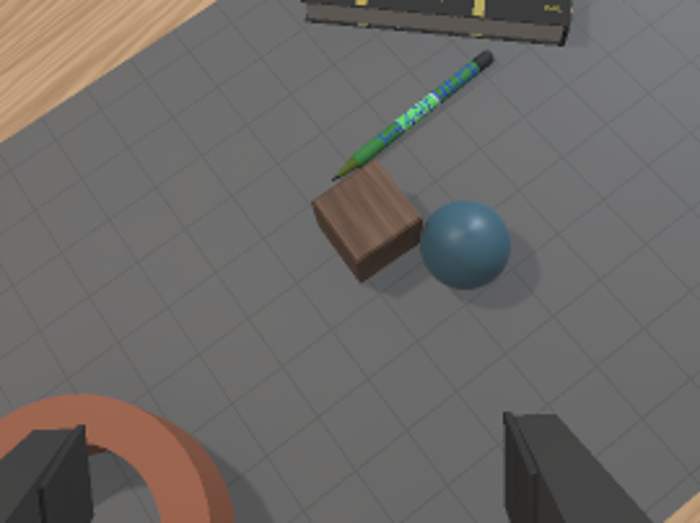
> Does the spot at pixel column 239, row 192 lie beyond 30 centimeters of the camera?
yes
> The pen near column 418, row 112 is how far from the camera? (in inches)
Roughly 16.3 inches from the viewpoint.
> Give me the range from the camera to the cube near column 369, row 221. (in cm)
Roughly 36.9 centimeters.
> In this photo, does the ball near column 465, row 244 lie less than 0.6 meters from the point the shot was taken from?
yes
